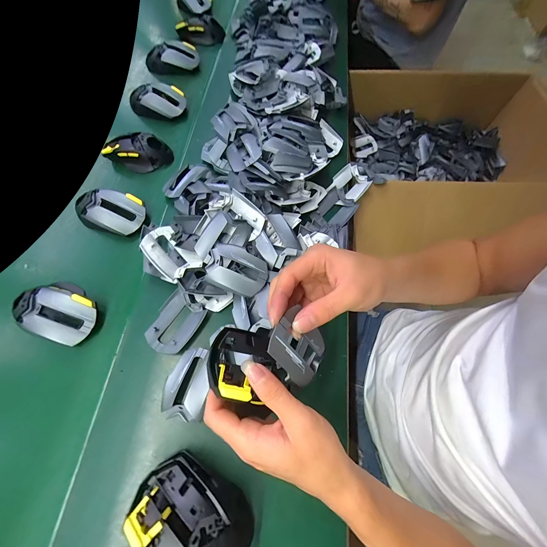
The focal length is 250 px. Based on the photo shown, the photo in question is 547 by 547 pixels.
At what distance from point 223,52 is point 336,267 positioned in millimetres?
618

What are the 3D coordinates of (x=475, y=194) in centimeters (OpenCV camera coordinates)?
(41.2, -16.1, 51.8)

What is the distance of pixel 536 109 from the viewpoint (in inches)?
28.09

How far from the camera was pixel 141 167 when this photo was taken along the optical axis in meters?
0.44

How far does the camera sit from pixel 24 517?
669mm

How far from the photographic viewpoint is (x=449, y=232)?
0.59 meters

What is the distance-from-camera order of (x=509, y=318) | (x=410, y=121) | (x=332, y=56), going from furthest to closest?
(x=410, y=121) → (x=332, y=56) → (x=509, y=318)

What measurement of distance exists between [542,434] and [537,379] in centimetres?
4.2

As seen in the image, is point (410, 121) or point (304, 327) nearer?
point (304, 327)

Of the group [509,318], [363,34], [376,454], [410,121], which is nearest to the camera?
[509,318]

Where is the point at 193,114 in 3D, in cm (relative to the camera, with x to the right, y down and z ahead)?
(-16.0, -31.6, 50.5)

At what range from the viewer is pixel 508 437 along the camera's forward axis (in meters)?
0.23

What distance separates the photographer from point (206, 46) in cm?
60.4

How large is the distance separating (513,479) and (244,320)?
0.29 m

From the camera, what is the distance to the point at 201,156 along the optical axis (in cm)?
44.7

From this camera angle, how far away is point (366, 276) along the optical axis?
0.23 meters

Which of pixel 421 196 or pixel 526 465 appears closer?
pixel 526 465

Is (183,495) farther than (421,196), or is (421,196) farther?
(421,196)

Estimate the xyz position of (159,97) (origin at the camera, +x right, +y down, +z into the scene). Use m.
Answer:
(-0.216, -0.333, 0.480)

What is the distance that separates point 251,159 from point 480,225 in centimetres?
54.0

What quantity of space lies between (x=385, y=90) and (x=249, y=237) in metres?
0.68

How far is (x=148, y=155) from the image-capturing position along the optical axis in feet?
1.43

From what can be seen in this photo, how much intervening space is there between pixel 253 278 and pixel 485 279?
0.31 m
